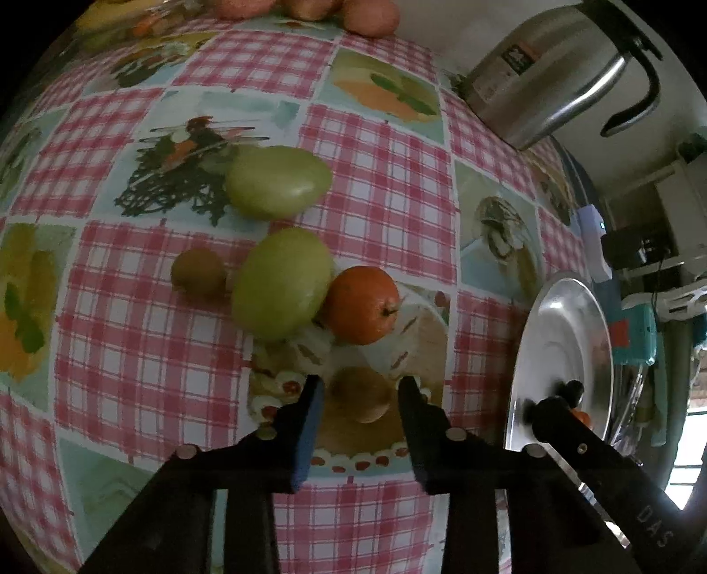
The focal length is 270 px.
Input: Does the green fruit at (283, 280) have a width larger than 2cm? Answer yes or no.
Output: yes
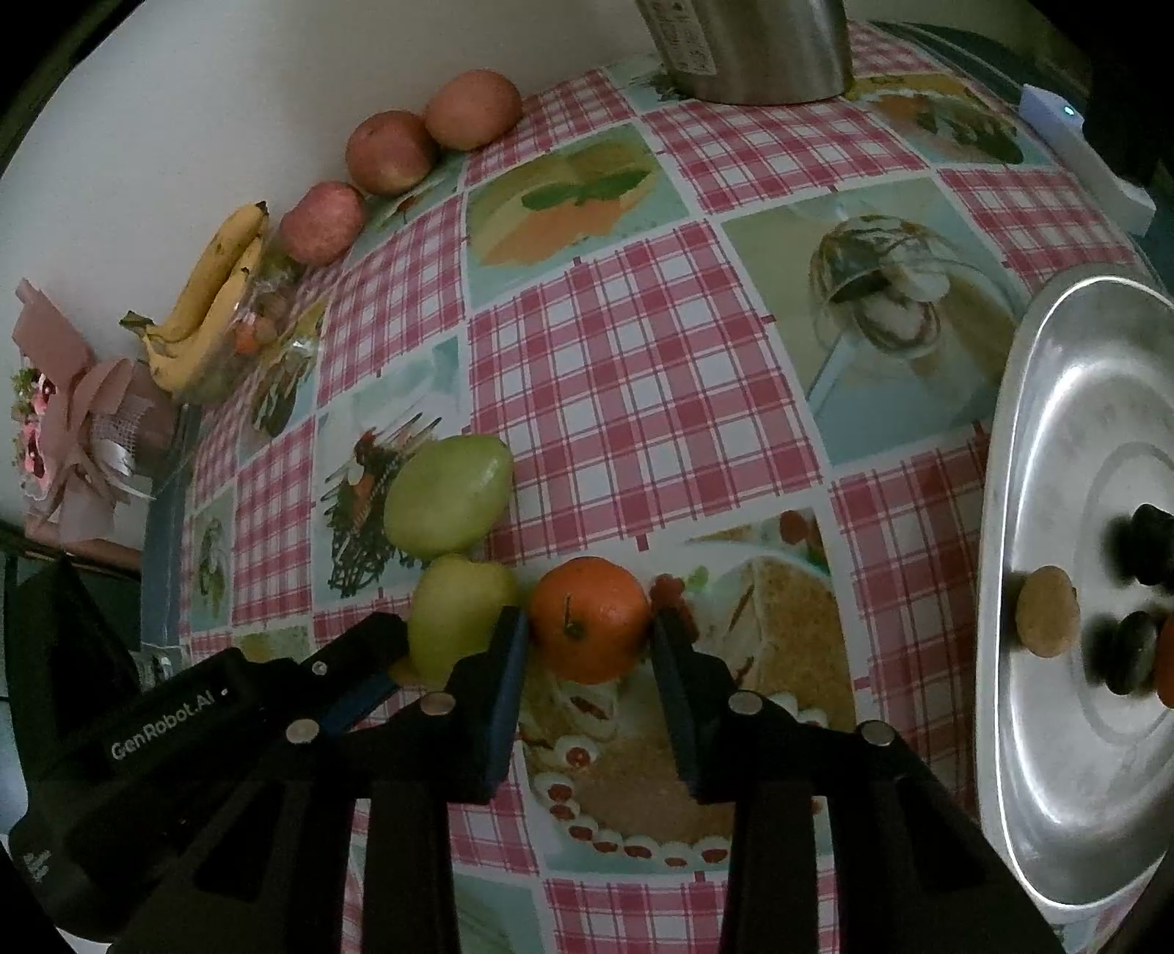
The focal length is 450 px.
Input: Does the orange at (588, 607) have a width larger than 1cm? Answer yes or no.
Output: yes
